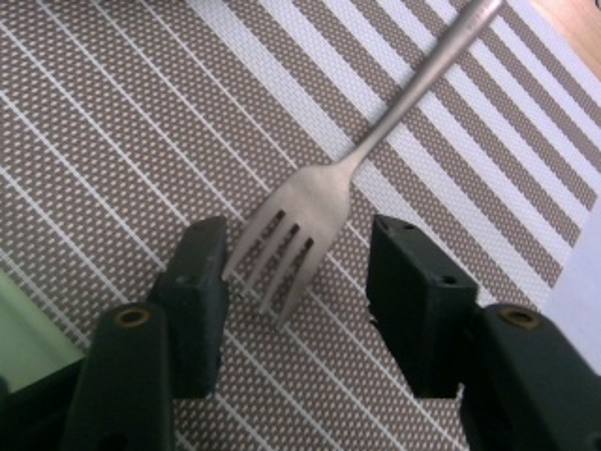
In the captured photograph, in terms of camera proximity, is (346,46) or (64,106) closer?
(64,106)

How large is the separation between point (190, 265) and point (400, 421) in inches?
3.28

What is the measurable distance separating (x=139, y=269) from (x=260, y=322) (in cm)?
3.4

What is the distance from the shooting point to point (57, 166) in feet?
0.316

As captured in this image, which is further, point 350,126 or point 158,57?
point 350,126

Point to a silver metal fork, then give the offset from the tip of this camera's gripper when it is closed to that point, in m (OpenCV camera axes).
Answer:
[335,177], offset (0.012, -0.023, 0.016)

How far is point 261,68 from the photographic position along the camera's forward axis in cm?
12.9

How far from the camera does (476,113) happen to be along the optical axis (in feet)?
0.546

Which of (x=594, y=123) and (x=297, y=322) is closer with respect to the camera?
(x=297, y=322)

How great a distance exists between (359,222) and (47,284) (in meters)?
0.088

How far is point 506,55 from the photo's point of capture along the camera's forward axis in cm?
18.4

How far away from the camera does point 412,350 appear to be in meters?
0.080

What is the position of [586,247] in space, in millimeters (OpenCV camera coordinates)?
(114, 9, 174)

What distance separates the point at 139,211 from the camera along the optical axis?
10.2 centimetres

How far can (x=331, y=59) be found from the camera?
142mm

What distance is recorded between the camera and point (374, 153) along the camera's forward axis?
14.0cm

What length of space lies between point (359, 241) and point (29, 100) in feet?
0.326

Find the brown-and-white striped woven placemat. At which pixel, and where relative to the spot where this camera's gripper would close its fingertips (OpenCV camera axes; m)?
[53, 121], offset (-0.061, -0.035, -0.014)

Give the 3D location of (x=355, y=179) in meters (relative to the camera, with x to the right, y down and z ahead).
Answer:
(0.017, -0.015, 0.134)
